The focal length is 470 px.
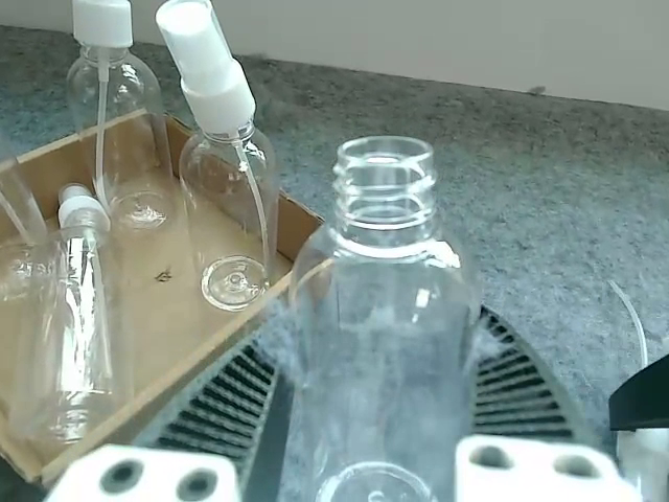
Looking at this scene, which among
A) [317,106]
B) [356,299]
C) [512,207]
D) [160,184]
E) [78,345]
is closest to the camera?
[356,299]

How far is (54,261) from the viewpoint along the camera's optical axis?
0.689 ft

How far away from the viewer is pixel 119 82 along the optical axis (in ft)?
0.704

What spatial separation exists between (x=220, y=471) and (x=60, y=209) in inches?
8.47

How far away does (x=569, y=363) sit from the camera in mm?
255

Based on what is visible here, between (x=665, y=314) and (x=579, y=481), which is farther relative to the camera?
(x=665, y=314)

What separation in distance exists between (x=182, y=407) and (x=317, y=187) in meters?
0.241

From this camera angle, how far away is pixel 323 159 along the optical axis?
342 millimetres

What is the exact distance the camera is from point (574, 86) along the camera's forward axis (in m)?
0.452

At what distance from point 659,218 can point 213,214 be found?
1.085ft

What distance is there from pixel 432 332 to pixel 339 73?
14.41 inches

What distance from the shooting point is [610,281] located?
30.1 cm

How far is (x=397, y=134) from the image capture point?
377 mm

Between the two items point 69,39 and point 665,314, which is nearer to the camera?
point 665,314

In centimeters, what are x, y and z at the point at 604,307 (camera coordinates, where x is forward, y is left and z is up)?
(28.5, -16.3, -3.5)

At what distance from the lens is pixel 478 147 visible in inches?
15.00

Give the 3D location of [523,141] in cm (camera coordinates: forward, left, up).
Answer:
(39.6, -15.8, 9.0)

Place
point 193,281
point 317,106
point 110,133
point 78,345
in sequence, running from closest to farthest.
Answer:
1. point 78,345
2. point 110,133
3. point 193,281
4. point 317,106

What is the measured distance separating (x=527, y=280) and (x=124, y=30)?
25.2 cm

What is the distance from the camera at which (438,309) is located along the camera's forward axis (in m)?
0.110

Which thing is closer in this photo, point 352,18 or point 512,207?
point 512,207

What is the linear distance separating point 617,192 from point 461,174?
125 mm

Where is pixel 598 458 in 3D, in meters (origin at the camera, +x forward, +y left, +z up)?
(0.076, -0.042, -0.033)
